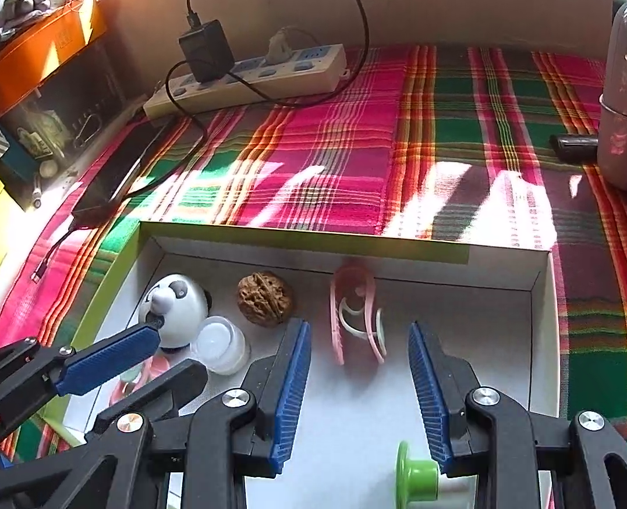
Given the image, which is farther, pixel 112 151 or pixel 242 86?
pixel 112 151

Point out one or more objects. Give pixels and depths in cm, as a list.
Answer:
- green peg (417,479): 10.3 cm
- power strip (254,78): 34.1 cm
- plaid cloth (476,175): 21.3 cm
- pink clip (356,314): 16.4 cm

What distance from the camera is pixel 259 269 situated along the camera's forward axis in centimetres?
21.2

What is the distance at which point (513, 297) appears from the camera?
0.514 feet

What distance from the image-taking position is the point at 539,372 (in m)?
0.12

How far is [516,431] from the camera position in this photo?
6.1 cm

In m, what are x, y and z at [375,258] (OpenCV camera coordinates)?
(0.030, 0.002, 0.172)

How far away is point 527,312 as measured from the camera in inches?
5.90

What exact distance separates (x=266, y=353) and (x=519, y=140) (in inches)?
8.96

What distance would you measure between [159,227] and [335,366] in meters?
0.14

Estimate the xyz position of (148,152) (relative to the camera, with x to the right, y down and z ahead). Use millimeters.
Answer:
(-177, -105, 342)

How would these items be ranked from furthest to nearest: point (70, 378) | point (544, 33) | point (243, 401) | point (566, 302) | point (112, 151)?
point (112, 151), point (544, 33), point (566, 302), point (70, 378), point (243, 401)

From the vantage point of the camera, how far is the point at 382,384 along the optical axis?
0.15 m

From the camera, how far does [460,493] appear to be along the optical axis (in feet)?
0.32

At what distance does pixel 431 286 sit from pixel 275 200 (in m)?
0.12

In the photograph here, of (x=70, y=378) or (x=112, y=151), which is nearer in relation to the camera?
(x=70, y=378)

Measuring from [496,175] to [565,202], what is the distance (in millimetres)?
50

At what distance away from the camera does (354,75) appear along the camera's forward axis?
33.8cm
